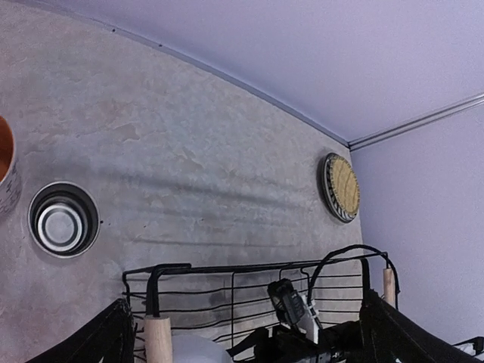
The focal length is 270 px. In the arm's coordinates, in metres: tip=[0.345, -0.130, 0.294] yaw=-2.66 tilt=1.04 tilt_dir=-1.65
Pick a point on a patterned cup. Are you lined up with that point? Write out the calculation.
Patterned cup: pixel (10, 183)
Going straight down, the gripper lands at: (95, 283)
Gap right in the image ≈ -0.131 m
Gap up in the image ≈ 0.103 m
Image right, in the arm's axes = (cos(yaw), sin(yaw)) = (cos(-2.66), sin(-2.66)) = (-0.886, -0.463)
Image up, in the arm's axes = (-sin(yaw), cos(yaw)) = (0.463, -0.886)
Move = gap right × image right + gap up × image up = -0.131 × (-0.886, -0.463) + 0.103 × (0.463, -0.886) = (0.164, -0.031) m
Goal = tip + move = (0.345, -0.130) + (0.164, -0.031) = (0.509, -0.161) m
Length of the move = √(0.164² + (-0.031)²) = 0.167 m
Lined up (within 0.02 m)? 0.167 ≥ 0.02, so no
